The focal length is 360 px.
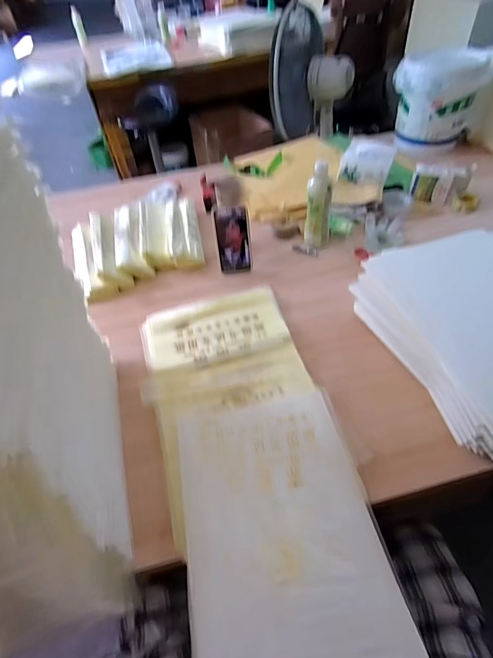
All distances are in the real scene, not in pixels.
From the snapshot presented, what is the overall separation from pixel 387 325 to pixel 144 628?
2.035 feet

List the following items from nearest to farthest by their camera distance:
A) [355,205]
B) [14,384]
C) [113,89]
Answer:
[14,384] → [355,205] → [113,89]

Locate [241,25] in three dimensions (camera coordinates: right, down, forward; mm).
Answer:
(-31, -1784, 2142)

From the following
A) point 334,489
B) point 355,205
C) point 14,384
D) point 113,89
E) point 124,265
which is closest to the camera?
point 14,384

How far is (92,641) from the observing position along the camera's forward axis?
1.057 metres

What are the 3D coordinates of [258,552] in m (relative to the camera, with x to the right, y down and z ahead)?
(0.015, 0.286, 0.465)

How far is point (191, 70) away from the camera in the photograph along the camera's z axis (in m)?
2.174

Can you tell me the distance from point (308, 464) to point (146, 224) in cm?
76.7

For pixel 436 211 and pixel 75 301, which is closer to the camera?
pixel 75 301

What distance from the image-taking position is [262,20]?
214.2 cm

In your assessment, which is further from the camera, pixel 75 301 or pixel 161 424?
pixel 161 424

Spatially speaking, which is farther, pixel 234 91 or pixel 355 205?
pixel 234 91

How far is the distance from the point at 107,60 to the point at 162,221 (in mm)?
1890

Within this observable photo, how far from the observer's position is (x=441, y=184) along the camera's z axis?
1.006 meters

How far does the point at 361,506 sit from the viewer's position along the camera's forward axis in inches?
20.53

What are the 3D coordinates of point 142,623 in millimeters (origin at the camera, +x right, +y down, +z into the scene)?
(-155, 439, 542)

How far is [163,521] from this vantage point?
21.78 inches

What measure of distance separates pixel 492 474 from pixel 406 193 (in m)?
1.009

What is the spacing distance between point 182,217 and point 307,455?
74.1 centimetres

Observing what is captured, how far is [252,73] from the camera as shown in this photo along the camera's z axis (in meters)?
2.070

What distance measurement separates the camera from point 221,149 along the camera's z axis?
220.8 centimetres

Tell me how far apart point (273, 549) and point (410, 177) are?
1.047 metres

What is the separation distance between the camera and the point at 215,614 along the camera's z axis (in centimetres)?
41.7
